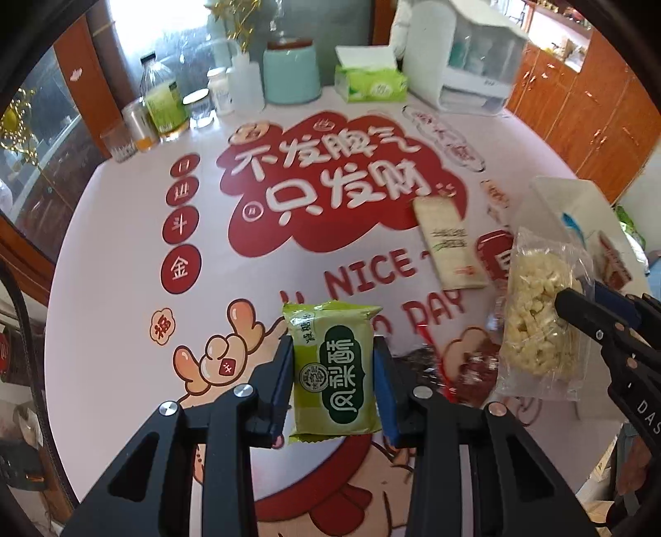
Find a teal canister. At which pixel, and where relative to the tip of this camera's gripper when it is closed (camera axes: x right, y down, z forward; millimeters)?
(291, 70), offset (-66, -409, 206)

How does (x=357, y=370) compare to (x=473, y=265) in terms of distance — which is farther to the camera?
(x=473, y=265)

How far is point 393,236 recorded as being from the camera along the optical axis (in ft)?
0.868

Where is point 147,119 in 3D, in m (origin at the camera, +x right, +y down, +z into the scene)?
(-0.346, -0.305, 0.318)

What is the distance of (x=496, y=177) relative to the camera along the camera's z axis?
32.4cm

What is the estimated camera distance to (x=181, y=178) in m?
0.315

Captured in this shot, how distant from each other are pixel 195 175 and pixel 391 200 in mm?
280

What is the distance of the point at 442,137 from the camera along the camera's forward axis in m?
0.365

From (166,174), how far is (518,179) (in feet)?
1.952

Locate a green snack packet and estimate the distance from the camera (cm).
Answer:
(335, 368), 10.1 cm

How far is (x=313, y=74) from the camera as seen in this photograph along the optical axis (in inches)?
14.34

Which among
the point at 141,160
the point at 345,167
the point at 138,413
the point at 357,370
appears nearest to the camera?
the point at 357,370

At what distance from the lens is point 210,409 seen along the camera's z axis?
0.066m

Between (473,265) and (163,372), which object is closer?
(163,372)

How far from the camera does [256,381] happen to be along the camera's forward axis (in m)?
0.082

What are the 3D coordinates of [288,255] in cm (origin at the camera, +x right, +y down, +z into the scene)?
(-4.1, -2.4, 25.3)

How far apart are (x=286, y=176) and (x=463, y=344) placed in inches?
11.19

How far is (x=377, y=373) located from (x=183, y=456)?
0.250 ft

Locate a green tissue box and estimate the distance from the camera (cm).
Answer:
(370,85), 37.6 cm

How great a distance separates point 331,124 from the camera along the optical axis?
1.208ft
